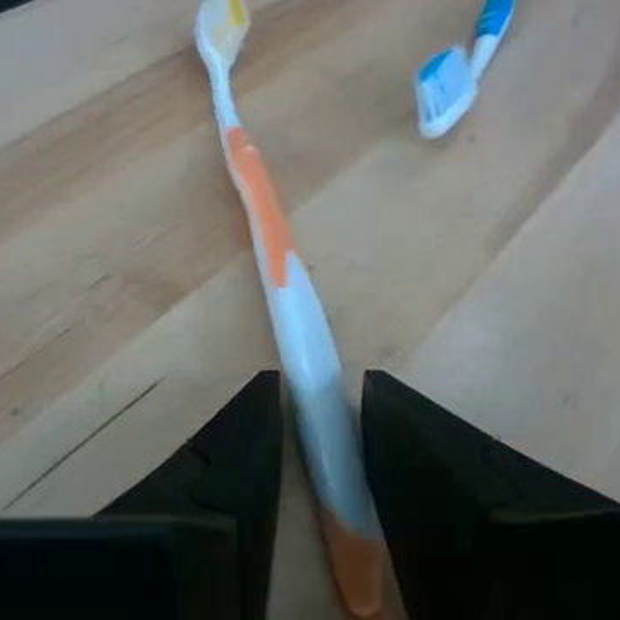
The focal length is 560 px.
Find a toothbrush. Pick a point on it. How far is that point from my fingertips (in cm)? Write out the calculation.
Where the fingertips would meet: pixel (331, 399), depth ≈ 10.9 cm
Toothbrush: pixel (302, 329), depth ≈ 11.3 cm
Ahead = object depth - fingertip depth = 11.3 - 10.9 = 0.4 cm
Right of the fingertips ≈ -0.6 cm
Down from the fingertips ≈ -1.3 cm
Distance = √(ahead² + right² + down²) = √(0.4² + (-0.6)² + (-1.3)²) = 1.5 cm
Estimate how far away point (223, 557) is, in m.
0.051
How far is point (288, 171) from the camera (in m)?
0.149
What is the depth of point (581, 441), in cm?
10.7
